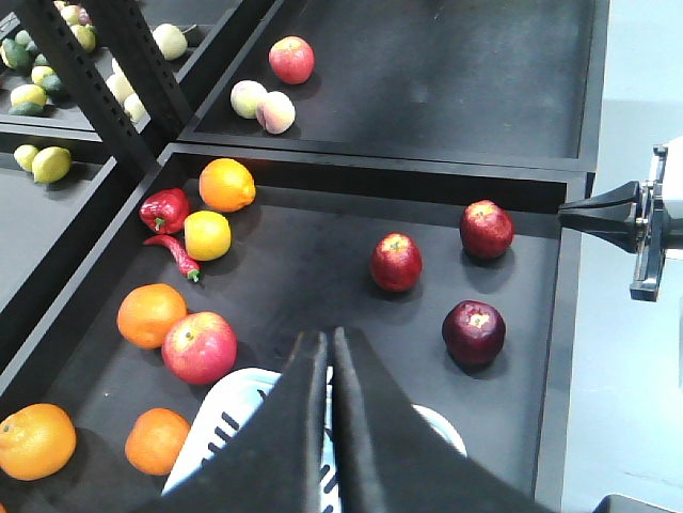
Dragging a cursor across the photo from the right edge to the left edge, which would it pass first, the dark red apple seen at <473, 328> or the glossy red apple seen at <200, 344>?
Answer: the dark red apple
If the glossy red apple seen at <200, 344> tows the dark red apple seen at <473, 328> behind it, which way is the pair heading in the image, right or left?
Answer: left
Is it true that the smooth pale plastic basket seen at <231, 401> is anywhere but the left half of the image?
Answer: no
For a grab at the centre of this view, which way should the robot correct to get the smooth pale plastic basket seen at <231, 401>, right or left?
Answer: left
